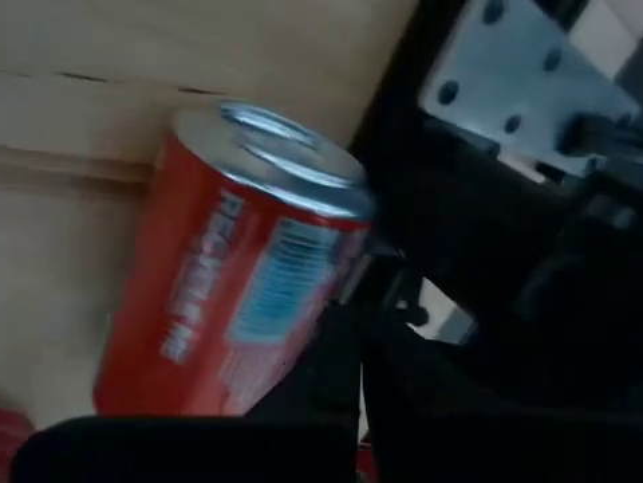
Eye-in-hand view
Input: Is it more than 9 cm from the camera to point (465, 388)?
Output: no
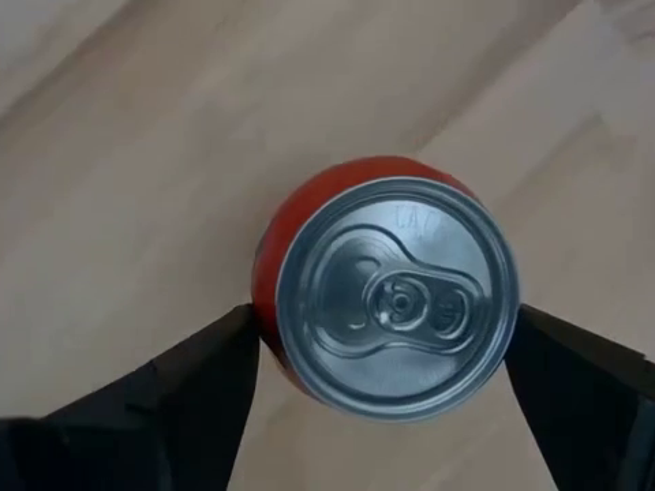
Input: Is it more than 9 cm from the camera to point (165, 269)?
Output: yes
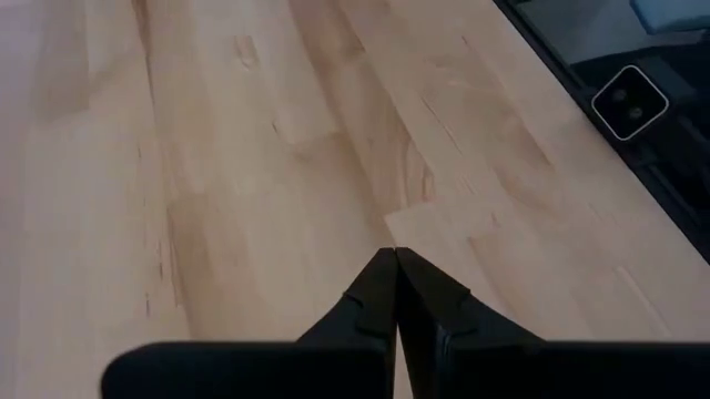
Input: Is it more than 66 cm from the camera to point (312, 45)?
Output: no
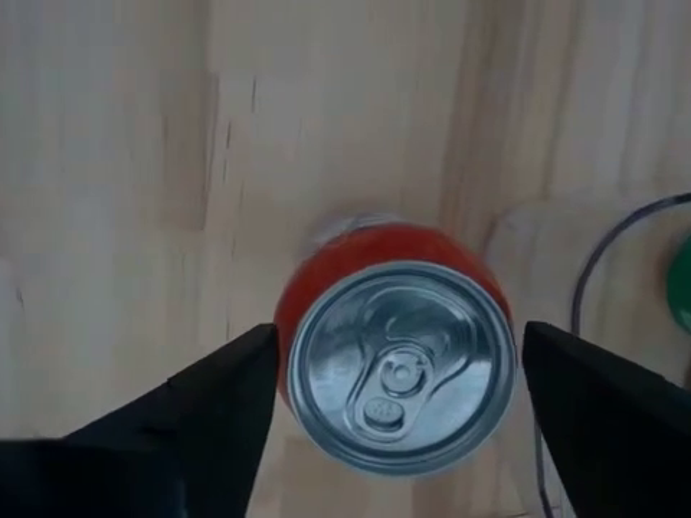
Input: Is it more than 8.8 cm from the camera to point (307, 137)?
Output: yes
